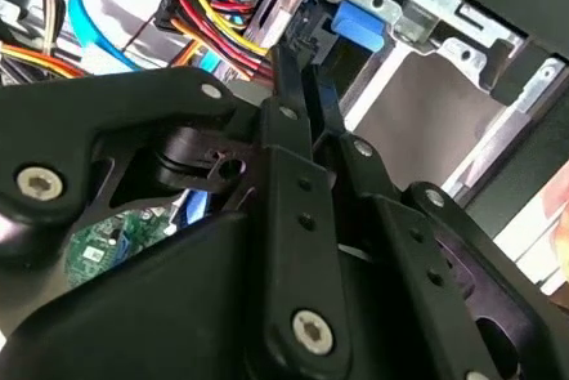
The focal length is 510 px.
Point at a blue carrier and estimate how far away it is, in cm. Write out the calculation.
Pixel: (355, 23)
Edge pixels: (335, 14), (383, 39)
Size in pixels = sqrt((383 - 335)**2 + (39 - 14)**2) = 54 px
Real size ~ 1.7 cm
Distance = focal length * real size / size in pixels = 510 * 1.7 / 54 = 16.1 cm
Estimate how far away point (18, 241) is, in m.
0.066
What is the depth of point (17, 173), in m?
0.069
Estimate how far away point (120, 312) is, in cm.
6.3
